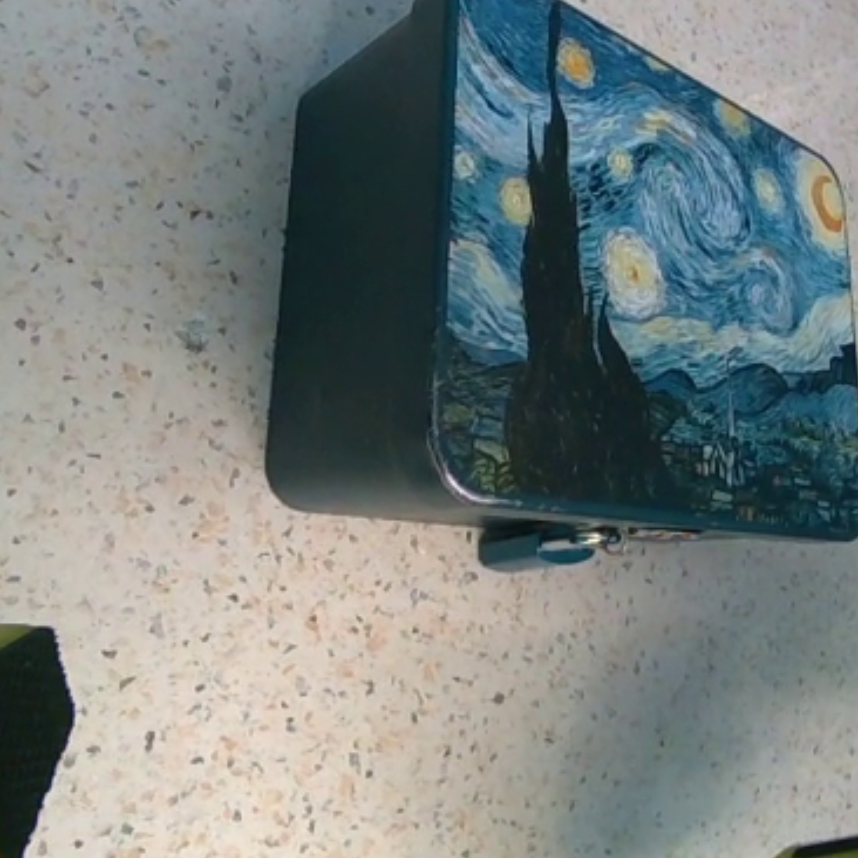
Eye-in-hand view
Straight-line range from the fingertips to the Starry-Night box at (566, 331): 12.2 centimetres.
